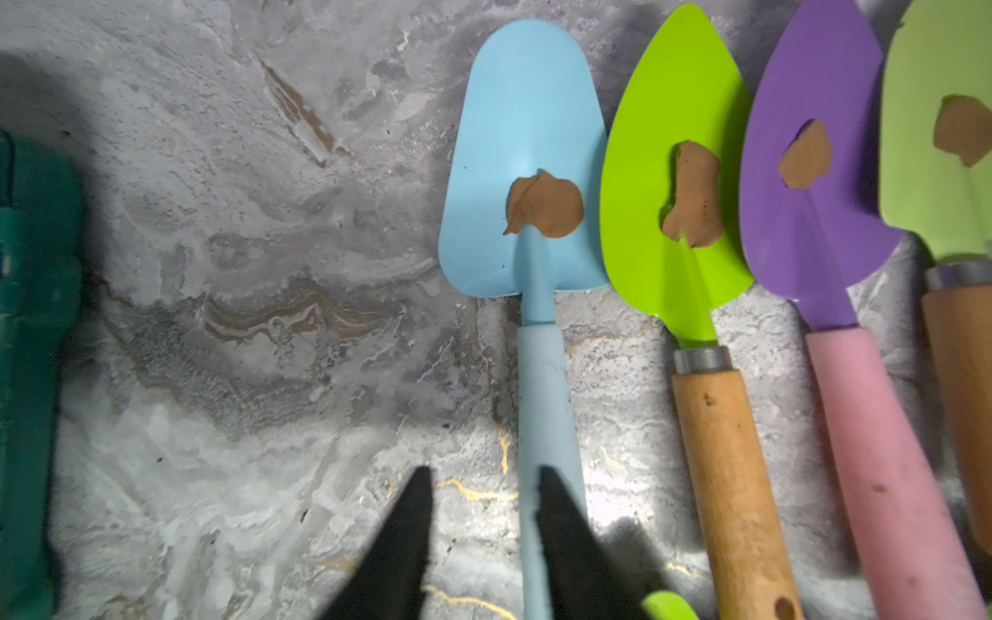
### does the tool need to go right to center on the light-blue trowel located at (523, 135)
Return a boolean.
True

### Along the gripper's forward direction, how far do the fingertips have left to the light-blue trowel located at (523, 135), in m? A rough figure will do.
Around 0.08 m to go.

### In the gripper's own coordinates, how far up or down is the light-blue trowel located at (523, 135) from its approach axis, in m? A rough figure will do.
The gripper should go 0.08 m up.

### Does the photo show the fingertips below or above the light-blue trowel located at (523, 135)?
The fingertips appear below the light-blue trowel located at (523, 135) in the photo.

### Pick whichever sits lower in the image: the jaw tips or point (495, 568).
Point (495, 568) is lower in the image.

